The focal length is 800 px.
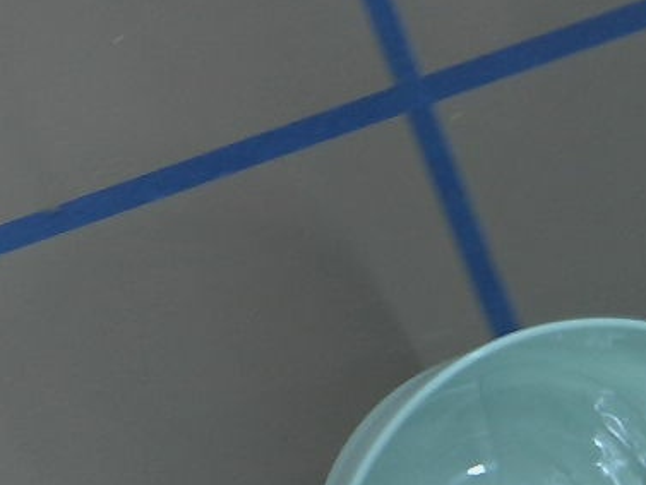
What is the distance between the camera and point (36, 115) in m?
0.268

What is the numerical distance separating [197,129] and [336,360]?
93 mm

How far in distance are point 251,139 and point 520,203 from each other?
0.093 metres

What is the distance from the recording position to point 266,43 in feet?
0.882

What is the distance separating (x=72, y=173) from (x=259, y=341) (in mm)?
87

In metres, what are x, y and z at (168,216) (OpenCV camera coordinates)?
(-0.053, -0.009, 0.272)

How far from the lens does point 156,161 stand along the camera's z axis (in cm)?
27.0

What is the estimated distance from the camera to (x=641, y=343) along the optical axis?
209mm

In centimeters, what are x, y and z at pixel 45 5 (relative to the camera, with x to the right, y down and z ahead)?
(-9.6, -8.2, 26.6)

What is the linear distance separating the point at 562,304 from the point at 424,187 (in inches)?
2.39

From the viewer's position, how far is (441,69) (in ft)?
0.889

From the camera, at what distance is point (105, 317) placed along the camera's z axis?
0.273 m

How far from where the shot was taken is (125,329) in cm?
27.4

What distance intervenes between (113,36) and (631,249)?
190 millimetres

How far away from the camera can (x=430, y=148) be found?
27.2 centimetres

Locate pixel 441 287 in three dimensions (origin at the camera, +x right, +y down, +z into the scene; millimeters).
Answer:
(40, 15, 275)

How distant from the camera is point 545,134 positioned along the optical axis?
0.273 meters

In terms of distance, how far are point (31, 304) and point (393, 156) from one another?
5.33 inches
